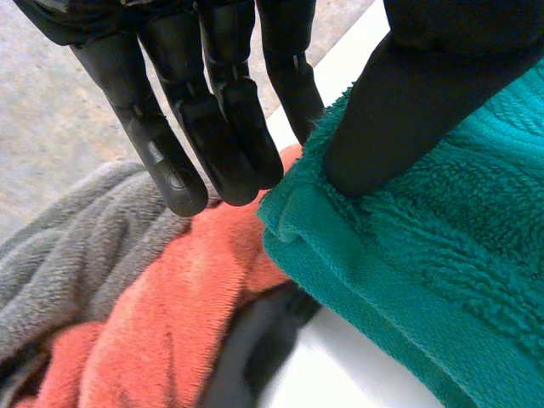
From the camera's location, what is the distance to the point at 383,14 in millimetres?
482

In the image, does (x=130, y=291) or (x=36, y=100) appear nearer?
(x=130, y=291)

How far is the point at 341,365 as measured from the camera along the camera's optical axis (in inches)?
6.09

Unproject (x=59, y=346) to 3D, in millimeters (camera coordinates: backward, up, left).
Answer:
(-191, -81, 123)

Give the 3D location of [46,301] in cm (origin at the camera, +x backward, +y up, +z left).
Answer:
(-18.6, -5.3, 12.7)

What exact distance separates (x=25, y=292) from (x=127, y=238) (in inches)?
2.38

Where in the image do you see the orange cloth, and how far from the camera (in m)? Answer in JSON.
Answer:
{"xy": [170, 314], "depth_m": 0.175}

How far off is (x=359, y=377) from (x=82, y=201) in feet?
0.75

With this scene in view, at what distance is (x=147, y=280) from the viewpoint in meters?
0.19

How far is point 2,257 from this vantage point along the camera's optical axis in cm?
22.2

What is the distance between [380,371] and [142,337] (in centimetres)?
11.5

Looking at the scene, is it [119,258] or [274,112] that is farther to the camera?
[274,112]

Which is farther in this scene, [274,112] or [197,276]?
[274,112]

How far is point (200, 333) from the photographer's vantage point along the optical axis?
0.542 ft

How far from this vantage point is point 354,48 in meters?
0.47

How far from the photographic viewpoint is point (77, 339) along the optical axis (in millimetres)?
194

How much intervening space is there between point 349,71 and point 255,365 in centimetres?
36.7

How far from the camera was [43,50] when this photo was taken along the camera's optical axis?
17.79 inches
